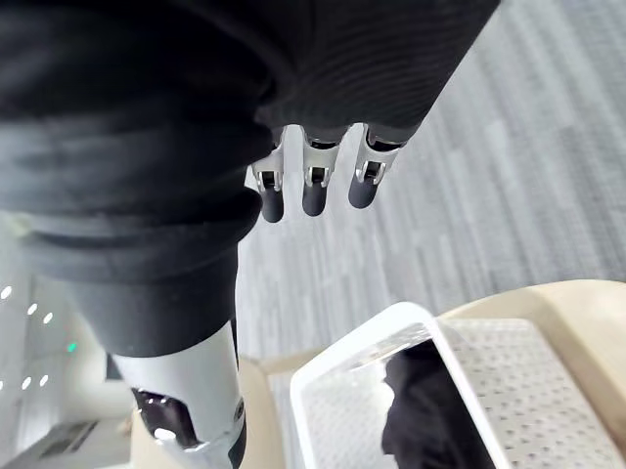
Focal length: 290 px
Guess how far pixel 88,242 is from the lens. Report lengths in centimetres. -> 4.8 cm.
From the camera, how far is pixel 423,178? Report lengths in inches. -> 33.1 in from the camera.
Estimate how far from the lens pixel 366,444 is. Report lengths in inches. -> That's 14.7 in.
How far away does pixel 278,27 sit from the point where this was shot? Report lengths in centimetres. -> Pixel 278,27 sits about 4.3 cm away.
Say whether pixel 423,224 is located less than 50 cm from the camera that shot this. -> No.
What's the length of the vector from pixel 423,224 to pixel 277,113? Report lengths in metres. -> About 0.854 m, straight-line.
